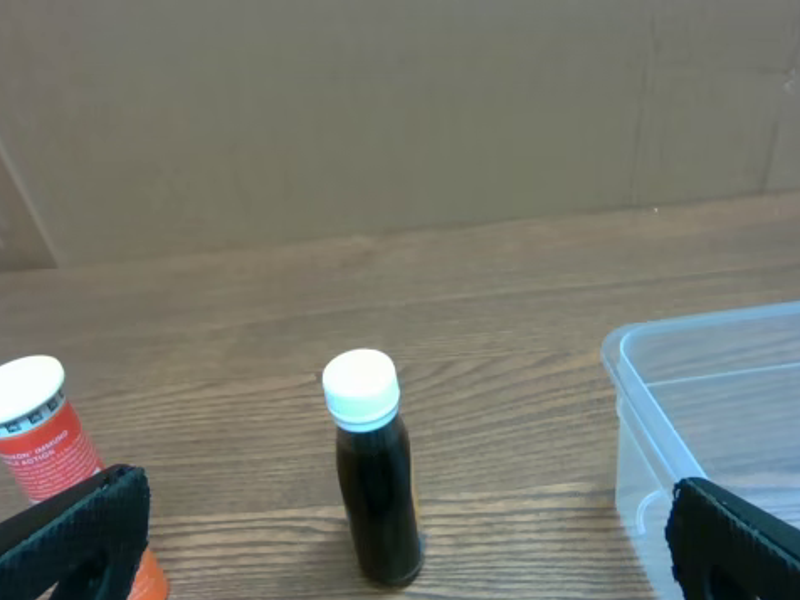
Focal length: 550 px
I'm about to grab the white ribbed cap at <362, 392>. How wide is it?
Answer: 2.8 cm
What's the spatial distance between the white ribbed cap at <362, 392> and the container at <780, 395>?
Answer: 21.6 cm
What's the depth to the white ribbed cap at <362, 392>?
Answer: 20.8 cm
